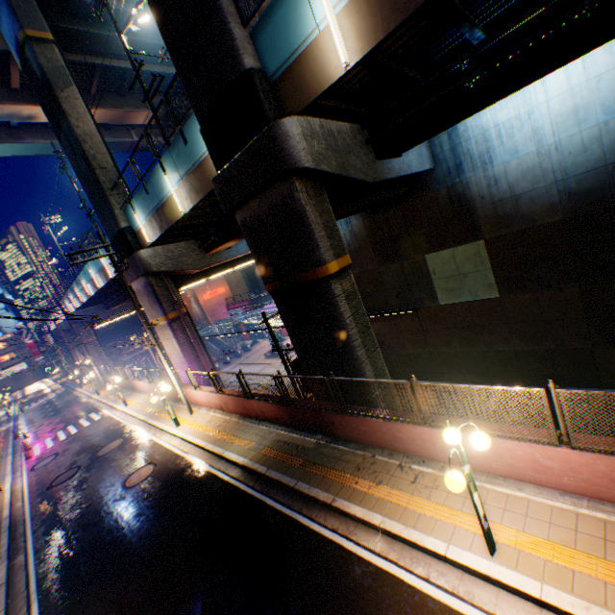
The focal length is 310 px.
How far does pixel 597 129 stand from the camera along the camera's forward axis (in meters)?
11.1

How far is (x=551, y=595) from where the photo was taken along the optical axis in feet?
14.5

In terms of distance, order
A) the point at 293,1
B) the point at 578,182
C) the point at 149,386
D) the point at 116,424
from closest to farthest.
the point at 293,1, the point at 578,182, the point at 116,424, the point at 149,386

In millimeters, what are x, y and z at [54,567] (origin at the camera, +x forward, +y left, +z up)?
(9320, 7675, -7879)

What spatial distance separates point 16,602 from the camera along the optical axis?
27.9 feet

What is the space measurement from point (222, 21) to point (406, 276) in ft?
46.3

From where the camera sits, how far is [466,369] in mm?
18094

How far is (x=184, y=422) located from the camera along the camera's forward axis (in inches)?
612

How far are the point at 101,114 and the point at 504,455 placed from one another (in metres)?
36.5

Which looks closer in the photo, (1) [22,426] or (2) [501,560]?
(2) [501,560]

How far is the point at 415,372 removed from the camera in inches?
808

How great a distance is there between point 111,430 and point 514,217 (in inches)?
992

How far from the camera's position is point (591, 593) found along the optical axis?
14.0 feet

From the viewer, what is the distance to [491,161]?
13.5m

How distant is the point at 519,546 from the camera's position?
5109 millimetres

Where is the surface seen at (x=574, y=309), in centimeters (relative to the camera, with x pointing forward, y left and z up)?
(1366, -1185, -11)

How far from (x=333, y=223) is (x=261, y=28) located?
5511 millimetres

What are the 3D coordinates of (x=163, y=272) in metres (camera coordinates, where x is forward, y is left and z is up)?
(19.41, 9.07, 2.21)

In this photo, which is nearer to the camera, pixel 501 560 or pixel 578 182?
pixel 501 560

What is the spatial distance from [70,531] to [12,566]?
1722mm

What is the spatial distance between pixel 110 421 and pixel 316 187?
21.6m

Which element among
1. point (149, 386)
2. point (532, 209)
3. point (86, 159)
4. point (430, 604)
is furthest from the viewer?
point (149, 386)

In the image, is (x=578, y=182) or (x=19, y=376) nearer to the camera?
(x=578, y=182)
